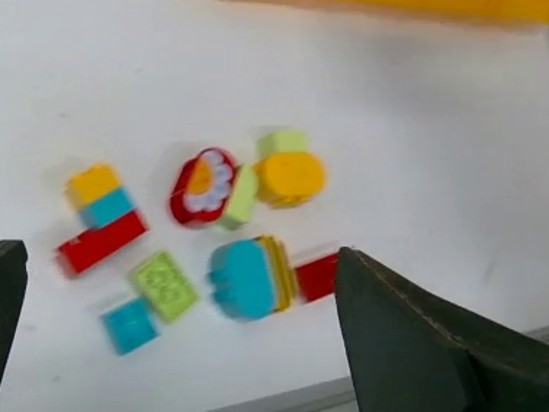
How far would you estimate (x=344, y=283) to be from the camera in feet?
0.47

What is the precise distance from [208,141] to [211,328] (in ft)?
0.51

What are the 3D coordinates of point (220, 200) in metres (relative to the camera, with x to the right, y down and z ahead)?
(-0.043, -0.004, 0.445)

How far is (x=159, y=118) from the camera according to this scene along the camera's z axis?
1.524 ft

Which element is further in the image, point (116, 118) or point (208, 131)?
point (208, 131)

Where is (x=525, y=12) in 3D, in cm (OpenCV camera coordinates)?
(30.4, -23.8, 73.4)

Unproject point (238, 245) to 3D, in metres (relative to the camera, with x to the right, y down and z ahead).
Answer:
(-0.029, 0.031, 0.446)

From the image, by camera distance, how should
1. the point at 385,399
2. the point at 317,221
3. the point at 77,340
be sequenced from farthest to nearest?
the point at 317,221 → the point at 77,340 → the point at 385,399

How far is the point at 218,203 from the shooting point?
0.44m

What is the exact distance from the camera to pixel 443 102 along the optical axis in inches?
25.99

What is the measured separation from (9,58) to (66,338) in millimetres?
213

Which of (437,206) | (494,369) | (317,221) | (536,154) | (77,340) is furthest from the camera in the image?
(536,154)

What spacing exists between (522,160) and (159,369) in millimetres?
509

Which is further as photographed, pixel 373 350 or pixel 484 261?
pixel 484 261

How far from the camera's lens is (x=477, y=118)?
68.6 centimetres

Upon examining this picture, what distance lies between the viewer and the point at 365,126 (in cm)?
58.8

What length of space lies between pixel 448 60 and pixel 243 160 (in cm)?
31.6

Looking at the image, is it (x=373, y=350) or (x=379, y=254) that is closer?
(x=373, y=350)

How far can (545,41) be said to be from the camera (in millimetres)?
796

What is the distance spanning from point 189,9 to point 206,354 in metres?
0.30

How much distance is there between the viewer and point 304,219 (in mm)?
523

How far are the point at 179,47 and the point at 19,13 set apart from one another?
13.5cm

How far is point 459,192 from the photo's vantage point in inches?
25.30
